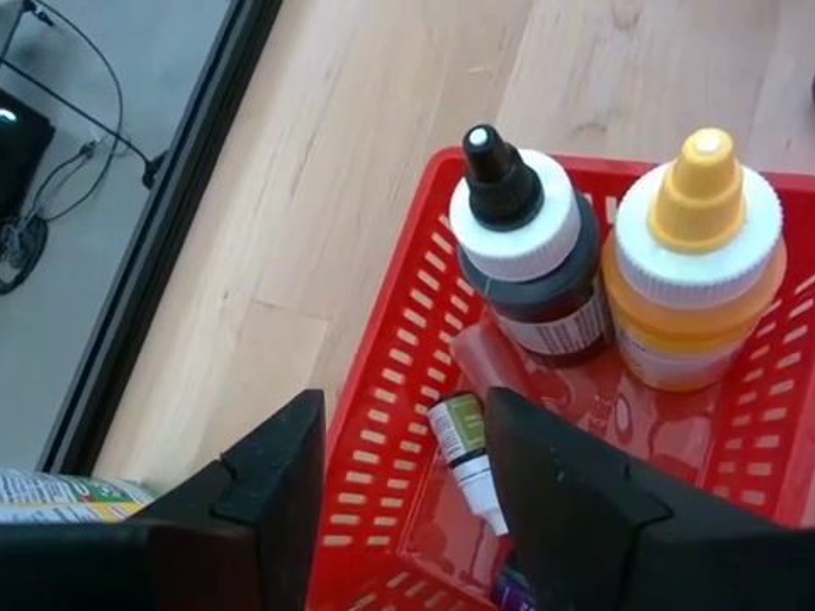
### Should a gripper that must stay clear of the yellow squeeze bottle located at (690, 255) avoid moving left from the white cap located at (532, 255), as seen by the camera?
No

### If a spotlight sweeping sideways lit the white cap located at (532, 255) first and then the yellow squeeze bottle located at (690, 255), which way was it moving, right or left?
Right

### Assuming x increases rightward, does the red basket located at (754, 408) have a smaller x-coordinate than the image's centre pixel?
No

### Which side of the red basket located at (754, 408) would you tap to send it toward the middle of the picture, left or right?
Right

